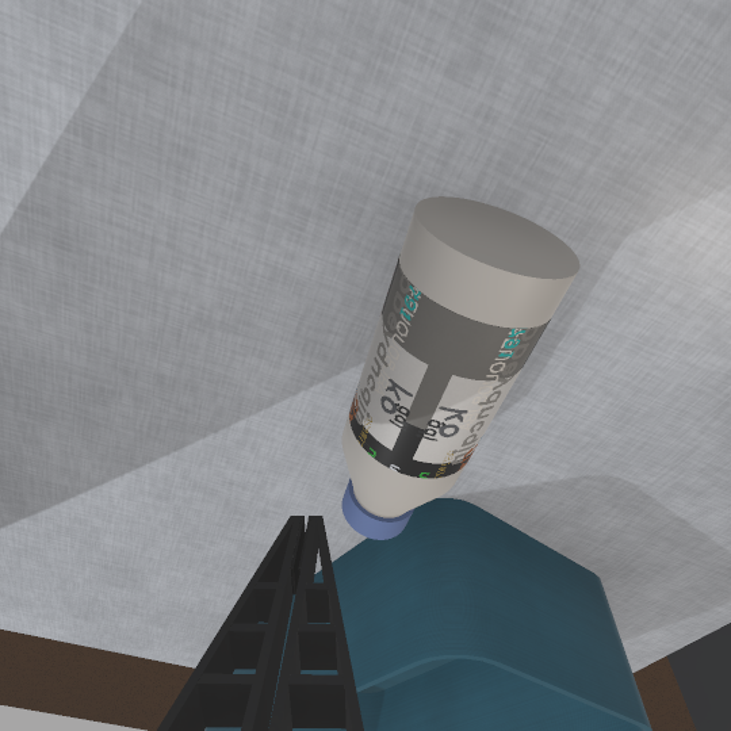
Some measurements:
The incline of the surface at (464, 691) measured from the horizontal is 90 degrees.
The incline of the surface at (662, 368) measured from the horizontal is 0 degrees.
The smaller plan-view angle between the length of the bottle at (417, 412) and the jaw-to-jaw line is 75 degrees.
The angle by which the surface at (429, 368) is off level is 23 degrees.
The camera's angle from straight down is 38 degrees.
